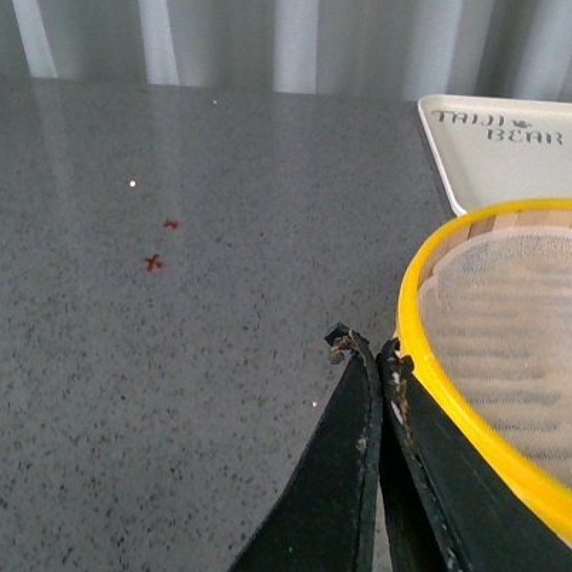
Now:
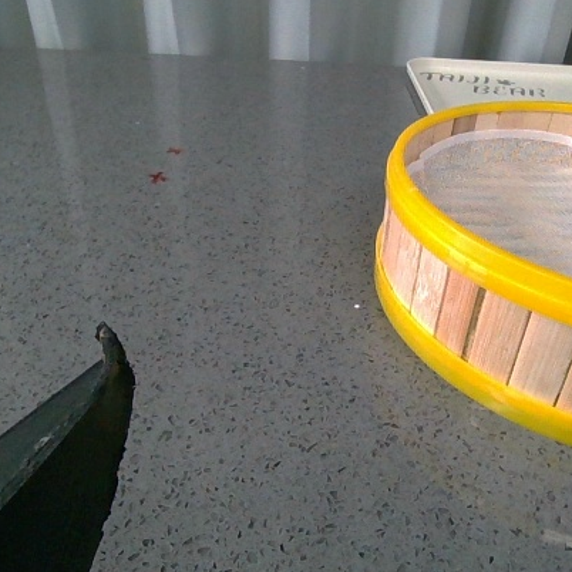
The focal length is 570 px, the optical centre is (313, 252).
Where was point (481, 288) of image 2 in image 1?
hidden
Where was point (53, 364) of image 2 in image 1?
[35, 539]
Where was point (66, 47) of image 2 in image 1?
[60, 75]
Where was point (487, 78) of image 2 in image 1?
[502, 119]
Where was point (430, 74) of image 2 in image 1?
[442, 114]
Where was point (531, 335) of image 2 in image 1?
hidden
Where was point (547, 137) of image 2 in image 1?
[569, 234]
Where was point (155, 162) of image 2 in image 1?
[151, 241]
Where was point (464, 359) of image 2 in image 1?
hidden
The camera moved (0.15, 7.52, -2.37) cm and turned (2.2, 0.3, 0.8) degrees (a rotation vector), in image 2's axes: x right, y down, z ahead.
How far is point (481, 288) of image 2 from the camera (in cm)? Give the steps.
Match in image 1: hidden, so can't triangulate
Estimated depth ≈ 21.2 cm
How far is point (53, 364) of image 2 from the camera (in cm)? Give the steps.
Match in image 1: (35, 539)
Lens distortion: small
Without the rotation = (35, 539) rotated by (-2.2, -0.3, -0.8) degrees = (30, 572)
Disparity in y = 572 − 364 = 208 px
Pixels from centre = 572 − 252 = 320 px
Depth = (focal length × move down − pixels from centre × move ahead) / disparity = (570 × 7.52 − 320 × (-2.37)) / 208 = (4286.4 − (-758.4)) / 208 = 5044.8 / 208 = 24.3 cm
